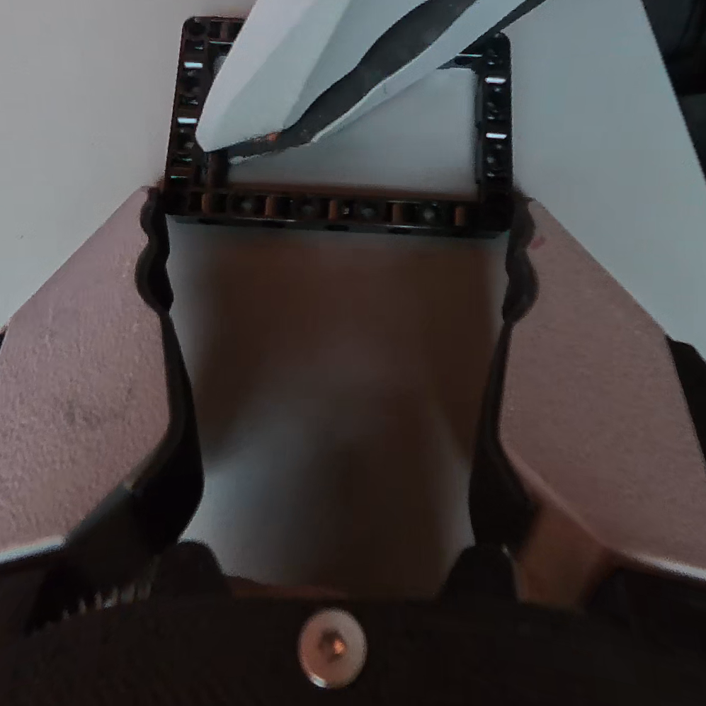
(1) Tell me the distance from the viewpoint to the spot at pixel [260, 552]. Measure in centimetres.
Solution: 14.3 cm.
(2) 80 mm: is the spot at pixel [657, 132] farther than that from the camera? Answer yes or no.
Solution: Yes.
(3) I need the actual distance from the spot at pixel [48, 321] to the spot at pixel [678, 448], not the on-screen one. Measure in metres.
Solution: 0.092 m.
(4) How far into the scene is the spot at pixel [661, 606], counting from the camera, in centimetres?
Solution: 6.3 cm.
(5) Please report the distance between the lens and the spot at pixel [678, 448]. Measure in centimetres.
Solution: 7.6 cm.
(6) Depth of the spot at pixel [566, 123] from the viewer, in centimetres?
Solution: 15.0 cm.
